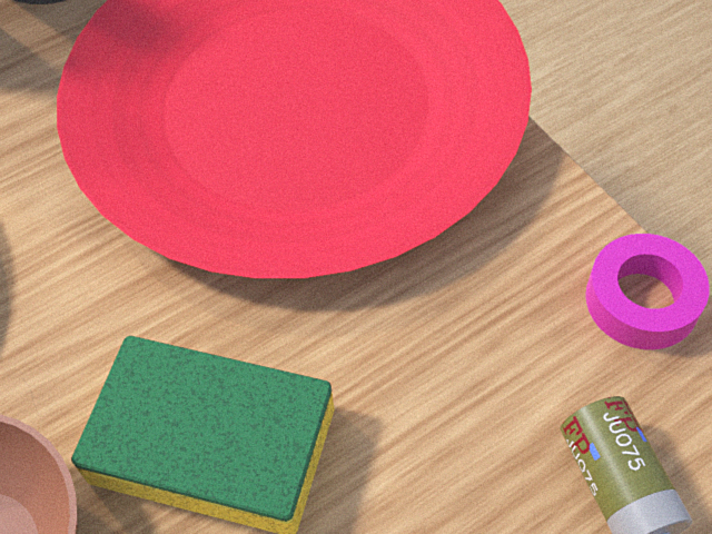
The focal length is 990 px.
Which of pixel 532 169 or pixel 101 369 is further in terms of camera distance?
pixel 532 169

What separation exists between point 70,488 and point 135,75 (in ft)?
0.874

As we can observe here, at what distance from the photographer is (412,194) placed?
0.532m

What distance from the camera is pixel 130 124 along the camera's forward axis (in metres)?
0.567

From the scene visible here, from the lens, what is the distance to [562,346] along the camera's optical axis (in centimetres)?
49.2

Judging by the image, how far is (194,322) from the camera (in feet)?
1.661

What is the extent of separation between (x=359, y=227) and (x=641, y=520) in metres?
0.203

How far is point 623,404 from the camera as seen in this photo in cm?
44.2

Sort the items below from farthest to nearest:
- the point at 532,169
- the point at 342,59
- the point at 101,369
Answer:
1. the point at 342,59
2. the point at 532,169
3. the point at 101,369

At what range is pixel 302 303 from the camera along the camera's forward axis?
51.0 centimetres

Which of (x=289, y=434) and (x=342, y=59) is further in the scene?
(x=342, y=59)

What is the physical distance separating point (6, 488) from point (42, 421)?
1.49 inches

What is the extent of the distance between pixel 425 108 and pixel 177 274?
17.3cm

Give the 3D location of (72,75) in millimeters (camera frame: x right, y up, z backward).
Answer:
(-164, 111, -570)

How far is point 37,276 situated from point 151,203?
7.2cm

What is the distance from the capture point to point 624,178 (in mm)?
1292

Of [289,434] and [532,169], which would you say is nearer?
[289,434]

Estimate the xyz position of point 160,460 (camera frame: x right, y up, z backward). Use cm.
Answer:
(-8.7, -8.6, -43.7)

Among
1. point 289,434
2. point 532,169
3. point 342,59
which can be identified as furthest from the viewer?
point 342,59

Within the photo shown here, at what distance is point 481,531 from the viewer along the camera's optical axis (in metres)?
0.443

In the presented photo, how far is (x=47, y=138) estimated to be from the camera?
0.576 m

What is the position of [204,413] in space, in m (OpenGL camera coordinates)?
(-0.069, -0.067, -0.448)

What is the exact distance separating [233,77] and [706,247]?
2.704 feet
